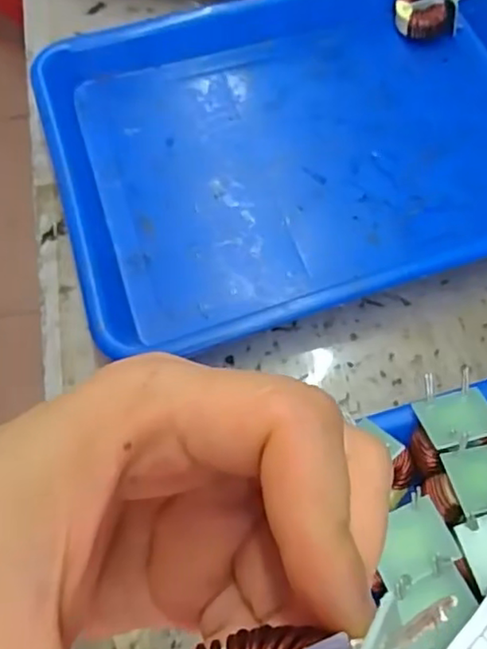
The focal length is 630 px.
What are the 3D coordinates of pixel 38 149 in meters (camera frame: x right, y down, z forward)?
(-0.132, -0.116, 0.439)

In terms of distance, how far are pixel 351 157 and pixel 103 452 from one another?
33.3 centimetres

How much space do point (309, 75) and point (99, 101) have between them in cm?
14.8

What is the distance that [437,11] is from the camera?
1.420 ft

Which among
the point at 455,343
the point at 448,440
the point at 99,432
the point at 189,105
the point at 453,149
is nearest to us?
the point at 99,432

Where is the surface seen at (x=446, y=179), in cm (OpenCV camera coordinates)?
(13.3, -9.5, 39.6)

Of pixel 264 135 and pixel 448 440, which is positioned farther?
pixel 264 135

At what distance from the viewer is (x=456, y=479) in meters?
0.28

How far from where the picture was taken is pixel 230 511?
5.44 inches

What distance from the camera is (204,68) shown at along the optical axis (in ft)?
1.53

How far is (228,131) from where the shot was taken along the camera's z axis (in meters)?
0.44

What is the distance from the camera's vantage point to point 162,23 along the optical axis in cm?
44.5

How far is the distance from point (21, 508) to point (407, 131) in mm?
366

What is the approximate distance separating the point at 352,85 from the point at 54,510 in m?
0.39

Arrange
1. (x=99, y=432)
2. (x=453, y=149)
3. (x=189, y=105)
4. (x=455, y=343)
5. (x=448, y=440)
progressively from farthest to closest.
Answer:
1. (x=189, y=105)
2. (x=453, y=149)
3. (x=455, y=343)
4. (x=448, y=440)
5. (x=99, y=432)

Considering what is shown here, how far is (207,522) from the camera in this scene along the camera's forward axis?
0.14 metres

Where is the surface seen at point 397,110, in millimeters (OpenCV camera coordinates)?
(107, -148, 423)

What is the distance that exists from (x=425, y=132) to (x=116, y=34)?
0.22 meters

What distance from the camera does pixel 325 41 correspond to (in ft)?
1.51

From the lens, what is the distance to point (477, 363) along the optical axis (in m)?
0.34

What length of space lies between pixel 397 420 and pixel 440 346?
0.06 metres

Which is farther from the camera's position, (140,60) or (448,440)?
(140,60)

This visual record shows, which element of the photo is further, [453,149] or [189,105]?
[189,105]
